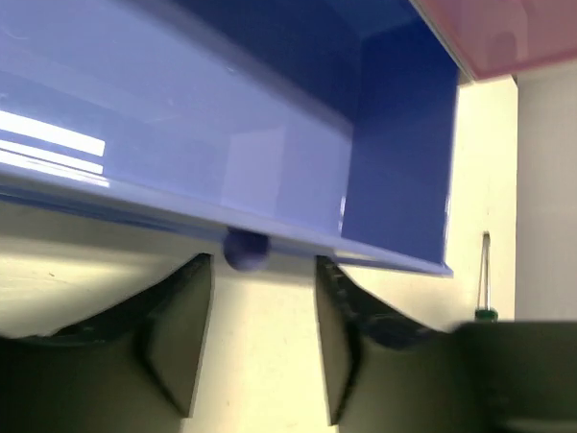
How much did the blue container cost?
I can't tell its price from the photo.
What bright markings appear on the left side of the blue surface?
There are white streaks of reflected light.
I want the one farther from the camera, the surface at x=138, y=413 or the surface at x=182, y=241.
the surface at x=182, y=241
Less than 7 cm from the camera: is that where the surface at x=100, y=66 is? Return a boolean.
false
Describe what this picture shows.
Two dark gripper fingers point toward a blue, open box-like drawer with a round knob, with a pinkish panel above it and a thin metal tool with a green end lying on a pale surface to the right.
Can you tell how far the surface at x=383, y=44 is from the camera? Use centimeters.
25.5 cm
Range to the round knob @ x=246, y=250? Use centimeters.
14.5 cm
